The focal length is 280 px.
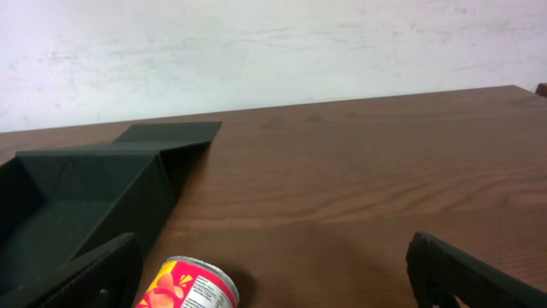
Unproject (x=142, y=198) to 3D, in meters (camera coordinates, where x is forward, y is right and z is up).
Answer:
(0.306, -0.143, -0.051)

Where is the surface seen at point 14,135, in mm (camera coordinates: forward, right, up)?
(601, -562, 38)

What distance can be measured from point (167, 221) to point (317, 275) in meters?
0.191

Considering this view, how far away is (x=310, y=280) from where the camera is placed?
0.850 ft

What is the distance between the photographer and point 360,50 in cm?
56.7

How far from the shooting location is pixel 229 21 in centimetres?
52.8

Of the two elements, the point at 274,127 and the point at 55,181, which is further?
the point at 274,127

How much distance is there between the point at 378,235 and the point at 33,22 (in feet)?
2.265

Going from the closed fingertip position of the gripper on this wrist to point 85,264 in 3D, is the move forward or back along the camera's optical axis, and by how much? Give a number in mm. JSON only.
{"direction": "back", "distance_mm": 26}

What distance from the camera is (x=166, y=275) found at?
19.8cm

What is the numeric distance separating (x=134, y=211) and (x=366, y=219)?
253 mm

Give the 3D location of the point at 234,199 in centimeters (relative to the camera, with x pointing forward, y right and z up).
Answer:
(36.2, -4.7, -6.1)

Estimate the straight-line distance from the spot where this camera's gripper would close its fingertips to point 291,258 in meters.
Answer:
0.200

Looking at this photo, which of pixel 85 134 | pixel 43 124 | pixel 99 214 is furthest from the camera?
pixel 43 124

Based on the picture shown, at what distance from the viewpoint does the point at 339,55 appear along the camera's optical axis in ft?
1.871

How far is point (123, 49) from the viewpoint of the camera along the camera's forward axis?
547 mm

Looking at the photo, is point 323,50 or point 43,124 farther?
point 43,124

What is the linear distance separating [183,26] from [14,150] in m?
0.411

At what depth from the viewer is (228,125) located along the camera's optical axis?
0.551 meters

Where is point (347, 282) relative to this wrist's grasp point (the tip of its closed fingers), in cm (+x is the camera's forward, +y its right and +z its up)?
(15.9, 7.0, -8.4)

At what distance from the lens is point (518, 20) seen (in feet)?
1.801

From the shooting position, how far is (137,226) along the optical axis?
0.291 metres

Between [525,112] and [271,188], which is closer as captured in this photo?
[271,188]

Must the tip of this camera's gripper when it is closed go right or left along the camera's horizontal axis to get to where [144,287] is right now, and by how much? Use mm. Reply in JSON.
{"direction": "left", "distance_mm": 123}

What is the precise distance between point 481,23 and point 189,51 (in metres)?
0.588

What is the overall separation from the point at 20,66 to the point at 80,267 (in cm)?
70.4

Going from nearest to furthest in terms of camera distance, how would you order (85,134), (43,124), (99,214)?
(99,214)
(85,134)
(43,124)
